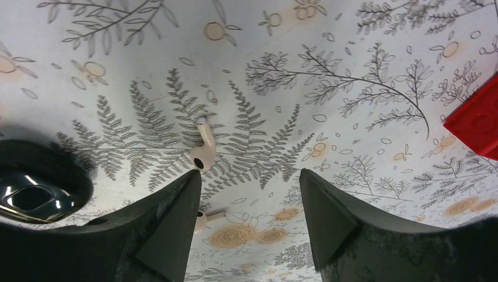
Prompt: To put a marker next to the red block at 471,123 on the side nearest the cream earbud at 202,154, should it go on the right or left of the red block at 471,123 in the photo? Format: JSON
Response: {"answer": "left"}

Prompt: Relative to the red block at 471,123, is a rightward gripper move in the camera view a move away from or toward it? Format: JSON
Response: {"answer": "toward"}

